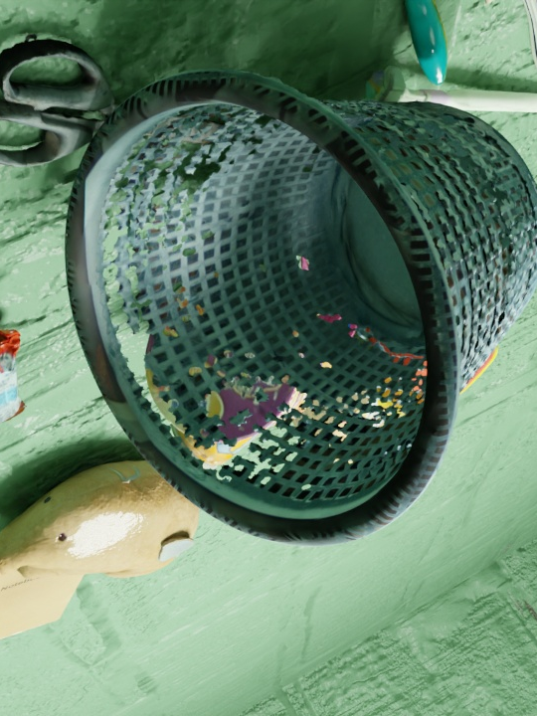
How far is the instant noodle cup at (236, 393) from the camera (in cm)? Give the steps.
Endpoints: (146, 347), (305, 401)
True size ≈ 11.7 cm
Size in pixels = sqrt((305 - 146)^2 + (401 - 347)^2) = 168 px
Focal length ≈ 910 px
Depth = focal length * true size / size in pixels = 910 * 11.7 / 168 = 63.4 cm
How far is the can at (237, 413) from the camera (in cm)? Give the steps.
Endpoints: (150, 385), (305, 400)
True size ≈ 12.4 cm
Size in pixels = sqrt((305 - 150)^2 + (400 - 385)^2) = 156 px
Depth = focal length * true size / size in pixels = 910 * 12.4 / 156 = 72.3 cm
